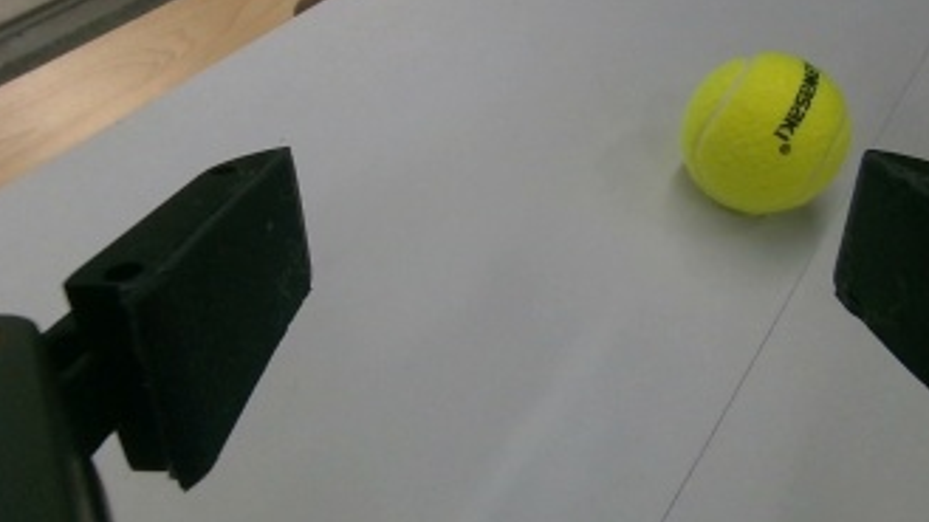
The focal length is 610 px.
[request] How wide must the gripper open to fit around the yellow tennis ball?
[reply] 6.3 cm.
